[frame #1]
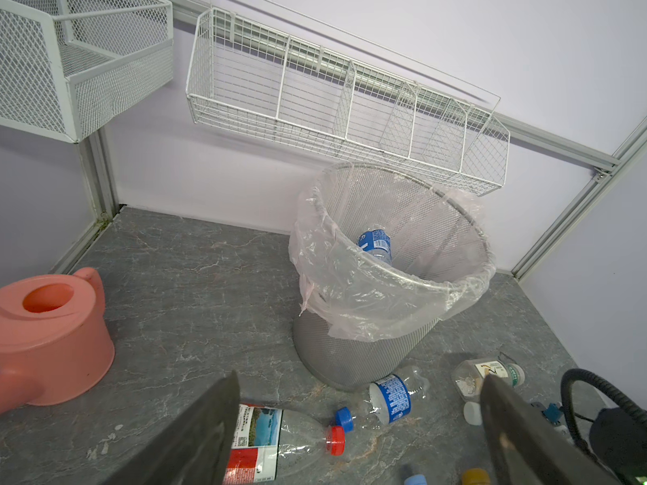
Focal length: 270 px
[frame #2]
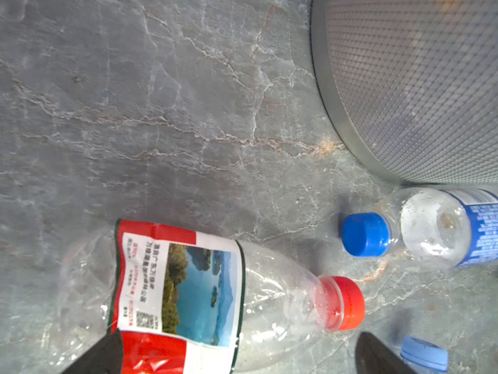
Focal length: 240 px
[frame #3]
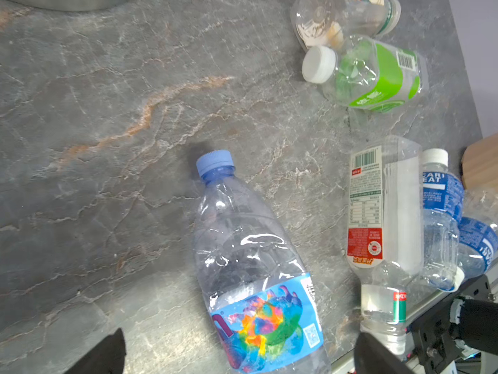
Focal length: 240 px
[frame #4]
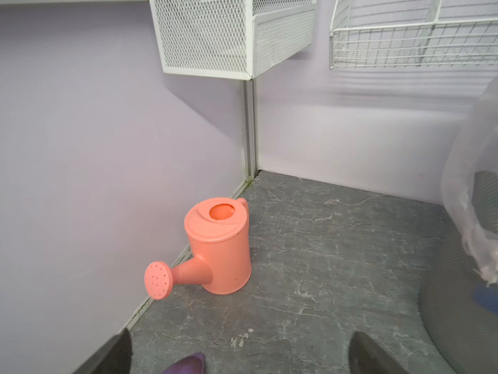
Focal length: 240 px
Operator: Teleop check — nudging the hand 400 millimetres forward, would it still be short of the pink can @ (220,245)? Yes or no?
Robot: no
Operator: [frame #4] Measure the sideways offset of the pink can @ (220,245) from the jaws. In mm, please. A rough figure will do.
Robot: left 14
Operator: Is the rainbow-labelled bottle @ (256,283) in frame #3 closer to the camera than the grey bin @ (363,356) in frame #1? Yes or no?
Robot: yes
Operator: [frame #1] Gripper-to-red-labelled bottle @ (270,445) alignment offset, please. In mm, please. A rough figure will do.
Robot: left 100 / down 277
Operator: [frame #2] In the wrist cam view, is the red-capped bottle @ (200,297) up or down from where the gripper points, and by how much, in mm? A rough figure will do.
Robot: up 3
